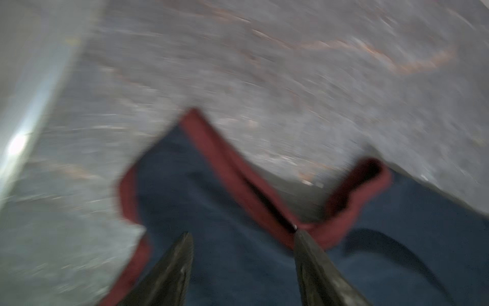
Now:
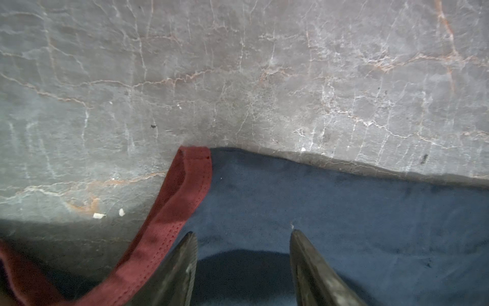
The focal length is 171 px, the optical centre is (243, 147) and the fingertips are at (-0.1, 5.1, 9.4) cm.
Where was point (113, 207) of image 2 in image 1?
[319, 181]
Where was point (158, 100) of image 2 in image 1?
[361, 128]
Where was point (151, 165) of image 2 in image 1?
[345, 162]
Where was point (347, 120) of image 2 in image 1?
[454, 168]
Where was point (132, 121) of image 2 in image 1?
[344, 136]
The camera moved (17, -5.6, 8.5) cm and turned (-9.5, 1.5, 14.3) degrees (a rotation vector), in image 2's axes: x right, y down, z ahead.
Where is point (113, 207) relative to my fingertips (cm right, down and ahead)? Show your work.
In image 1: (319, 181)
Lens distortion: small
Corrected for the turn = (319, 181) rotated by (9.5, -1.5, -14.3) degrees = (315, 134)
Parallax in x = 315 - 113 = 202 px
Pixels from centre = 315 - 243 = 72 px
Depth = (focal length * move right - pixels from centre * move ahead) / parallax = (171 * 17 - 72 * 8.5) / 202 = (2907 - 612) / 202 = 2295 / 202 = 11.4 cm
Right of the camera ≈ -8.7 cm
Down from the camera ≈ 3.7 cm
Offset = (right, down, depth) - fingertips = (-8.7, 3.7, 11.4) - (-0.1, 5.1, 9.4) = (-8.6, -1.4, 2.0) cm
Would closing now pinch that exact spot? no
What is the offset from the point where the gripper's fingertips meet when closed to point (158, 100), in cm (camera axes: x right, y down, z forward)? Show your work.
In image 1: (361, 128)
Lens distortion: small
Corrected for the turn = (361, 128) rotated by (9.5, -1.5, -14.3) degrees = (348, 70)
Parallax in x = 348 - 158 = 190 px
Pixels from centre = 348 - 243 = 105 px
Depth = (focal length * move right - pixels from centre * move ahead) / parallax = (171 * 17 - 105 * 8.5) / 190 = (2907 - 892.5) / 190 = 2014.5 / 190 = 10.6 cm
Right of the camera ≈ -5.3 cm
Down from the camera ≈ -2.7 cm
Offset = (right, down, depth) - fingertips = (-5.3, -2.7, 10.6) - (-0.1, 5.1, 9.4) = (-5.2, -7.8, 1.2) cm
Would closing now pinch that exact spot? no
